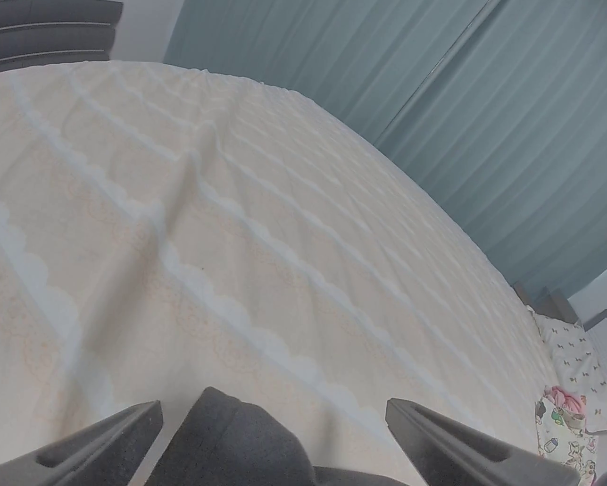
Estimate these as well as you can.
What distance separates the surface at (332,314) from the surface at (134,418), in centimeters? Round it.
Answer: 15
Between the surface at (206,154) and the surface at (134,418), which is further from where the shot was taken?
Answer: surface at (206,154)
Now find how far the surface at (412,363) is from the surface at (89,206). Give it in centimeters. Round it.
Answer: 28
What is the depth value of the surface at (412,363), in centimeters? Round it.
Answer: 20
Estimate the camera's range to the surface at (476,225). Give it in centimeters. Round it.
Answer: 139
Quick one: depth of the surface at (332,314), in centimeters? Round it.
Answer: 18
How far does the surface at (89,206) lie from the point of view of this shot, in centimeters? Round it.
Answer: 12
